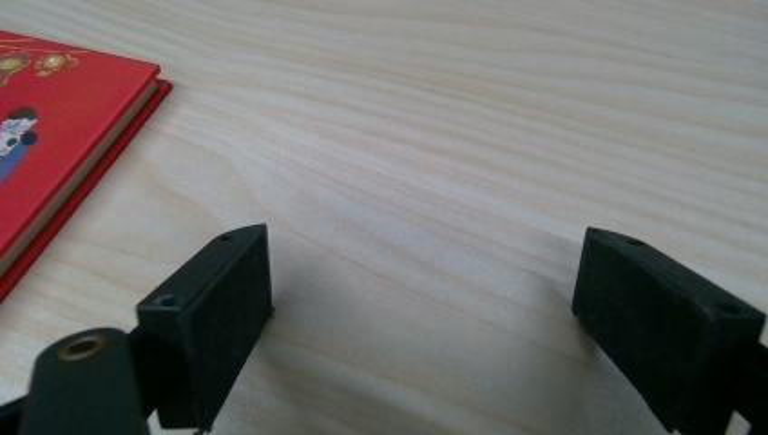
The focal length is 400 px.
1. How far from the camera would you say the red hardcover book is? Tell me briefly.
The camera is 12.0 cm from the red hardcover book.
